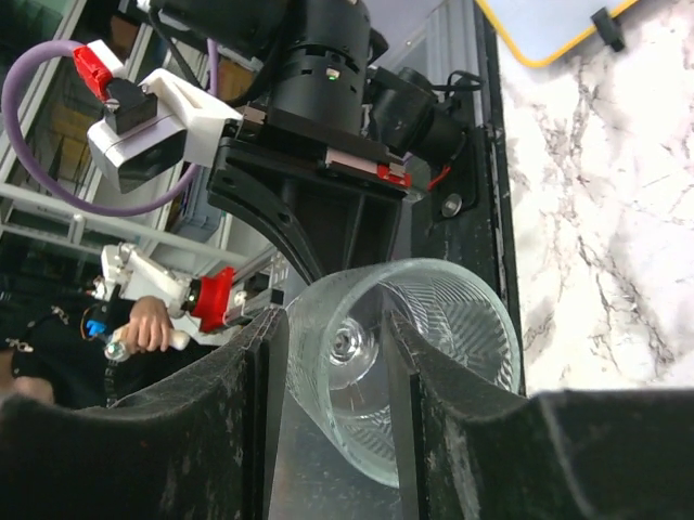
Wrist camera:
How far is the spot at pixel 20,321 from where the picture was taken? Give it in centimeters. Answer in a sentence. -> Measured from the camera, the spot at pixel 20,321 is 102.4 cm away.
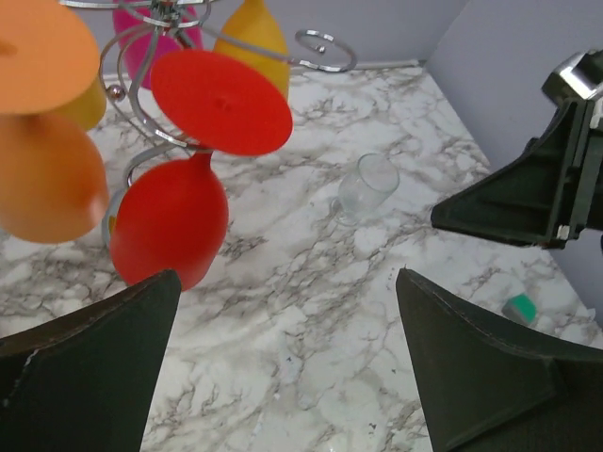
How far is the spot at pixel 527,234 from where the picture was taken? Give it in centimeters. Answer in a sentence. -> Measured from the camera, the spot at pixel 527,234 is 25.9 cm away.
